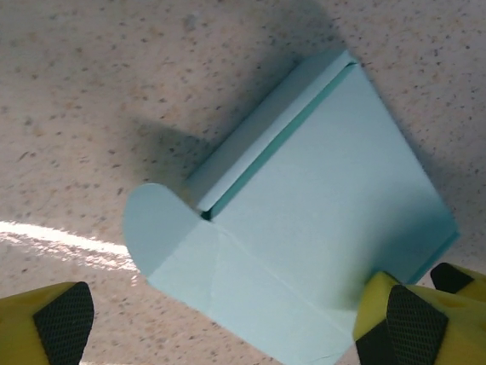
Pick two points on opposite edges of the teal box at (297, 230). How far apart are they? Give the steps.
True span ≈ 14.2 cm
Edge pixels: (196, 308), (408, 147)
Apparent span = √((408 - 196)² + (308 - 147)²) = 266 px
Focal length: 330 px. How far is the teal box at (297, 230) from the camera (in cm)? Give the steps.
Distance from the camera = focal length · true span / apparent span = 330 · 14.2 / 266 = 17.6 cm
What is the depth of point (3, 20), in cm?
14.1
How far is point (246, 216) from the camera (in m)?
0.160
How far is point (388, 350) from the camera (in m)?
0.162
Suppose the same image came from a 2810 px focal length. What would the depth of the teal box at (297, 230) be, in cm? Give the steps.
Distance from the camera = focal length · true span / apparent span = 2810 · 14.2 / 266 = 150.0 cm
